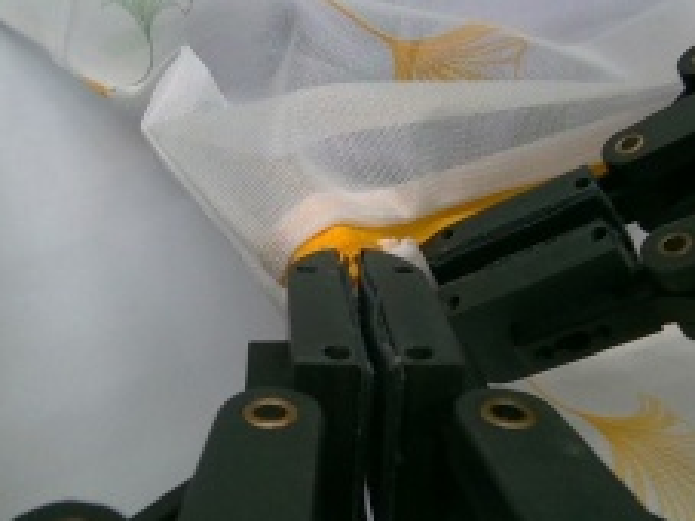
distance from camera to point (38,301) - 201 mm
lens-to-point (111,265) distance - 213 mm
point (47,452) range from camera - 165 mm
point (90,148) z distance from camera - 259 mm
